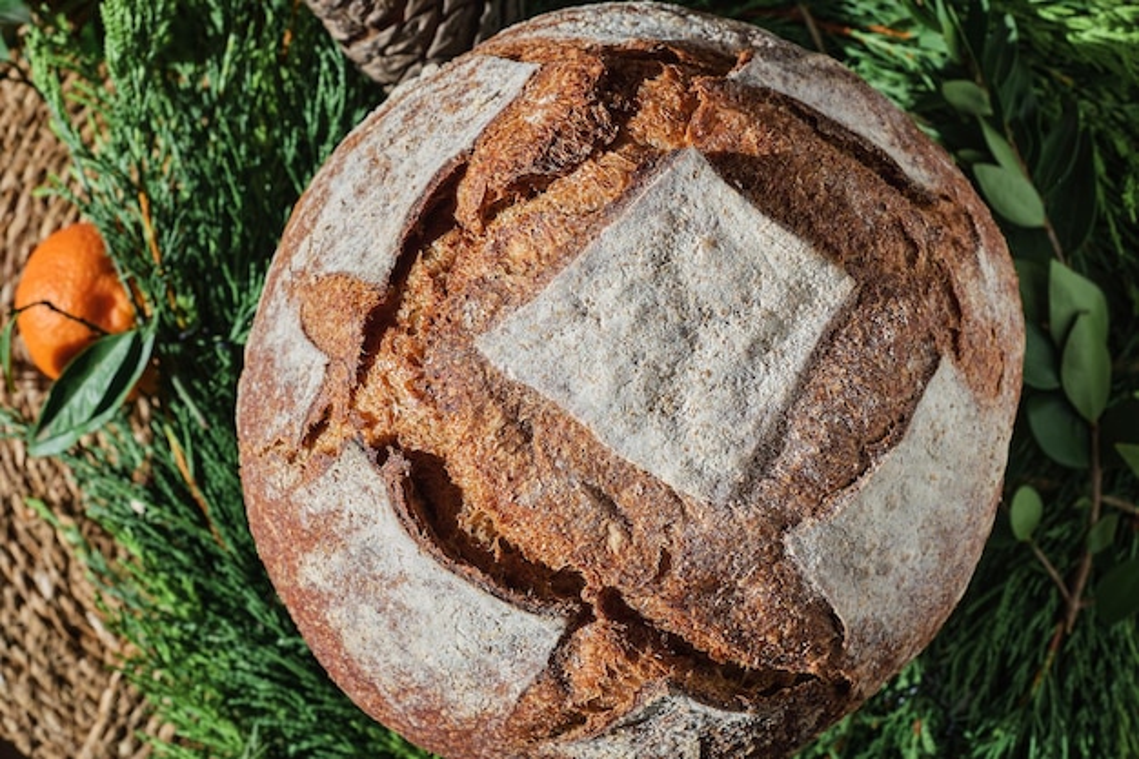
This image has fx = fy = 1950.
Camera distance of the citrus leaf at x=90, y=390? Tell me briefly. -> The citrus leaf at x=90, y=390 is at a depth of 65 cm.
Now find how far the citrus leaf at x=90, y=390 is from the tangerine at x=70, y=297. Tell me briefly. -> As the crow flies, the tangerine at x=70, y=297 to the citrus leaf at x=90, y=390 is 5 cm.
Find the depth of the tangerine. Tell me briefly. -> Seen from the camera, the tangerine lies at a depth of 68 cm.
